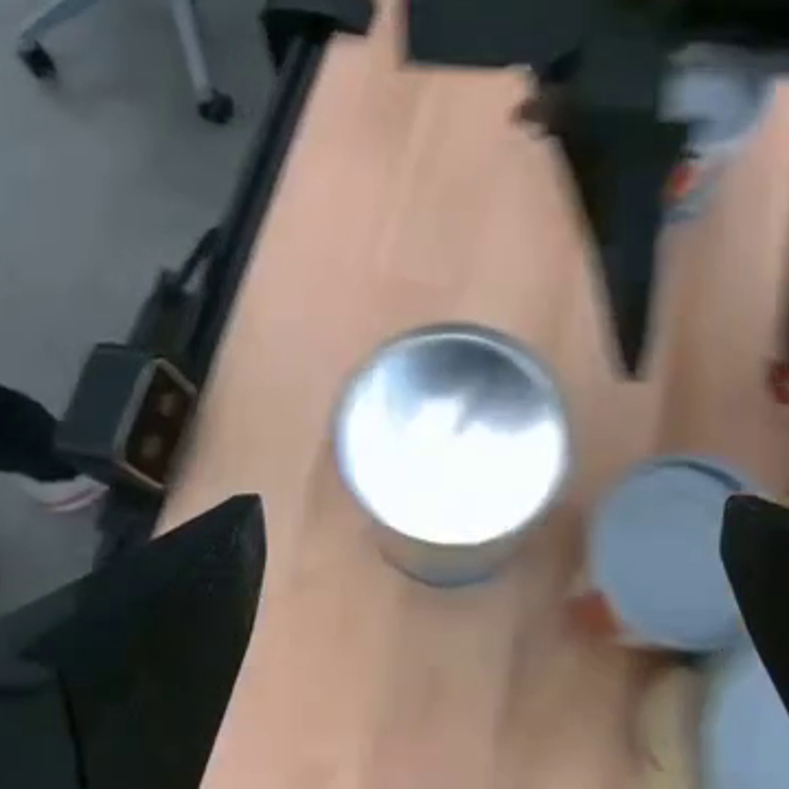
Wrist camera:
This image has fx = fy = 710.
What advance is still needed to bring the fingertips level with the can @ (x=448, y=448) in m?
0.078
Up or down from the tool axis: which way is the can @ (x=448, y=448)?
down
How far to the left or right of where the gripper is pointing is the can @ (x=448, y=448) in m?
0.008 left
